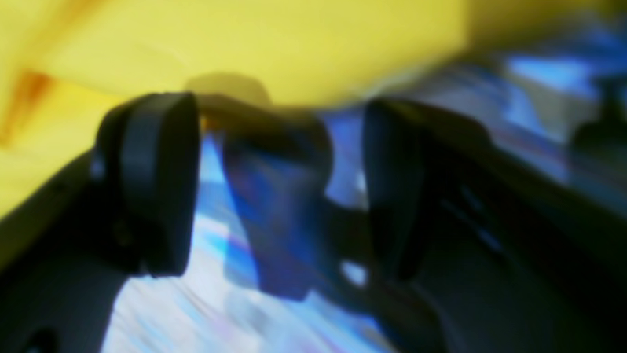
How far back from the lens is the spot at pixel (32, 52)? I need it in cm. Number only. 14.8
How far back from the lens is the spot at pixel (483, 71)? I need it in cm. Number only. 11.1
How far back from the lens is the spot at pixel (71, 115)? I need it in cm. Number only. 14.4
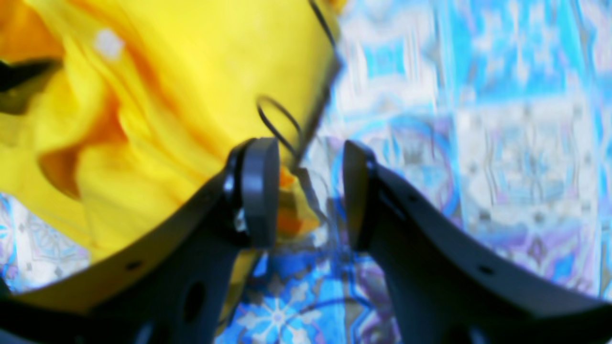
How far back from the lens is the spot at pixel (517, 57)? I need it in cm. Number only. 17.7
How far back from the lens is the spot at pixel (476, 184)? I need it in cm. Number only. 17.8
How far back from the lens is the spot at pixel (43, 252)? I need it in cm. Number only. 21.1
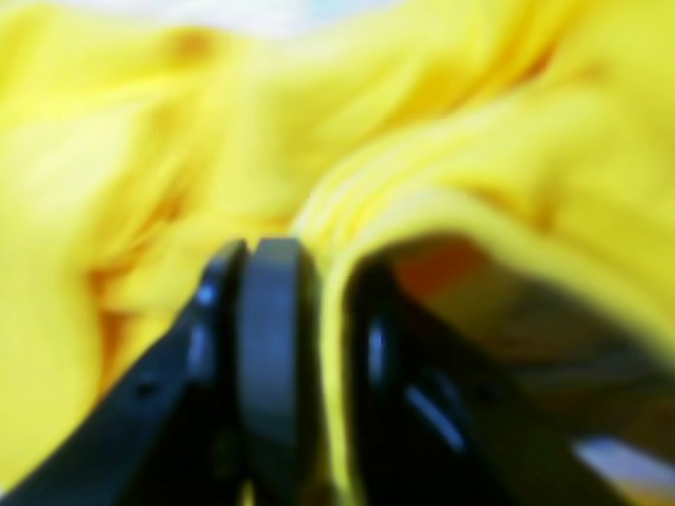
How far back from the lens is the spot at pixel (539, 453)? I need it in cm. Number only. 7.0
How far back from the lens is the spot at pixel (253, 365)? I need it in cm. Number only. 9.1
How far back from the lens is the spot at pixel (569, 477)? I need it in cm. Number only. 6.7
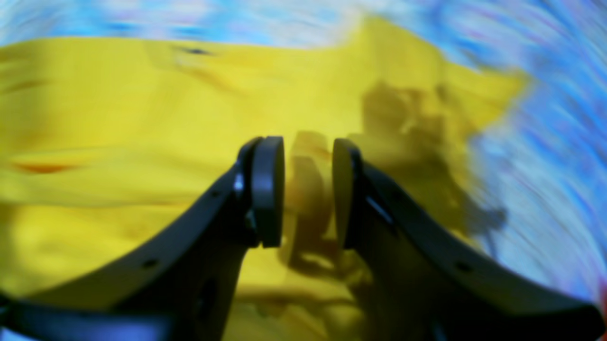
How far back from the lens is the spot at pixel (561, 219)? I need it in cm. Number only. 18.3
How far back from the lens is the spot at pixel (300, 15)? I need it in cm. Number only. 18.2
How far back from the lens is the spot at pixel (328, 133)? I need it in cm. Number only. 18.5
